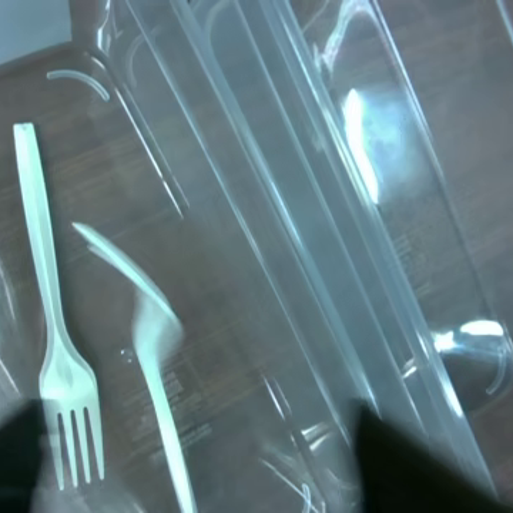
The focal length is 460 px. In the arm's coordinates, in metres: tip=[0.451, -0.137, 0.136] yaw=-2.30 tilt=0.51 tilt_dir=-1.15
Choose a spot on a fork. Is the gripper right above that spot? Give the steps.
Fork: at (69, 394)
Where the gripper would land: (137, 325)
Error right in the image: about -0.033 m
Error up in the image: about -0.034 m
Image right, in the arm's axes = (cos(yaw), sin(yaw)) = (cos(-2.30), sin(-2.30)) = (-0.666, -0.746)
Image up, in the arm's axes = (-sin(yaw), cos(yaw)) = (0.746, -0.666)
Move = error right * image right + error up * image up = -0.033 * (-0.666, -0.746) + (-0.034) * (0.746, -0.666) = (-0.003, 0.047) m
Target = tip + move = (0.451, -0.137) + (-0.003, 0.047) = (0.448, -0.090) m
Length of the move = sqrt((-0.003)^2 + 0.047^2) = 0.047 m
Lined up (within 0.02 m)? 0.047 >= 0.02, so no
